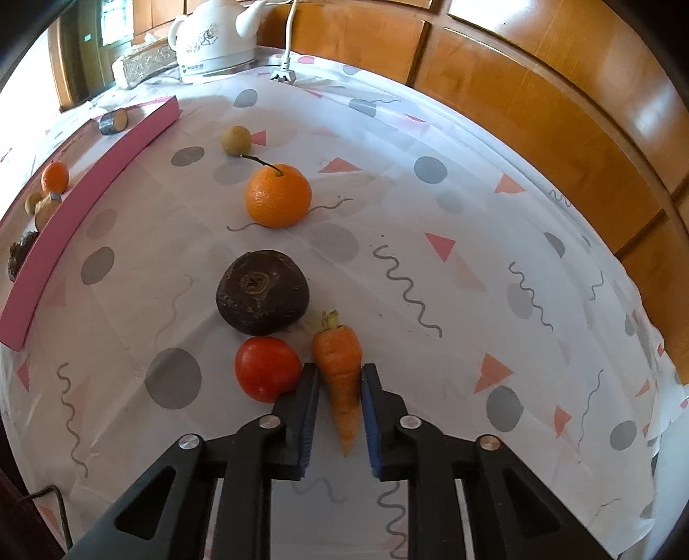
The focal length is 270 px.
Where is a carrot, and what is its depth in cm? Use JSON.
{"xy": [340, 366], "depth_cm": 11.2}
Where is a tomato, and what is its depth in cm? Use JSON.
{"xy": [268, 372], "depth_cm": 10.2}
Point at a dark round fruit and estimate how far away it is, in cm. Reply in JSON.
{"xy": [262, 292], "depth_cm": 11.6}
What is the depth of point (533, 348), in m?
0.153
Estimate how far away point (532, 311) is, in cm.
16.8
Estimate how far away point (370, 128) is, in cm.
21.5
